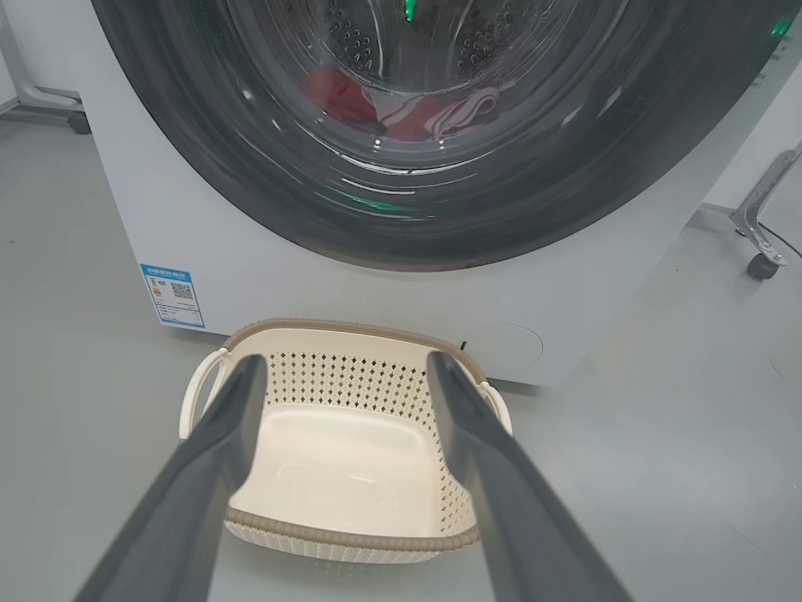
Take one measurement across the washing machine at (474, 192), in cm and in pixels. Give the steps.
Actual size ≈ 57.5 cm
Opposite edges: (114, 192), (707, 192)
Apparent size = 707 − 114 = 593 px
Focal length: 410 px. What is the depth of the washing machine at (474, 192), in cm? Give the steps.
Distance from the camera = focal length × actual size ÷ apparent size = 410 × 57.5 ÷ 593 = 39.8 cm
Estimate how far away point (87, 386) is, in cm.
53.6
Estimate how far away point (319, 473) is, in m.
0.484
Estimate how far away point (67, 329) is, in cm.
59.6
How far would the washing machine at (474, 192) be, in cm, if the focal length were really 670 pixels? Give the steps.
Distance from the camera = focal length × actual size ÷ apparent size = 670 × 57.5 ÷ 593 = 65.0 cm
